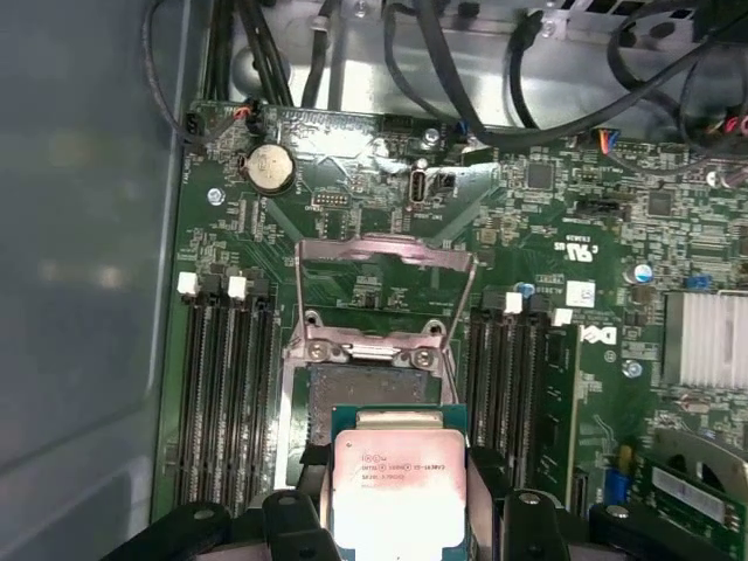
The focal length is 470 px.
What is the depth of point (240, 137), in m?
0.210
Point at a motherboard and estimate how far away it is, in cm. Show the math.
Position in the image: (518, 275)
Opposite edges: (170, 312), (711, 312)
Apparent size = 711 - 170 = 541 px
Actual size ~ 24.0 cm
Depth = focal length * actual size / apparent size = 470 * 24.0 / 541 = 20.9 cm
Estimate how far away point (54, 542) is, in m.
0.141
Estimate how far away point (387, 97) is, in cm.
22.7
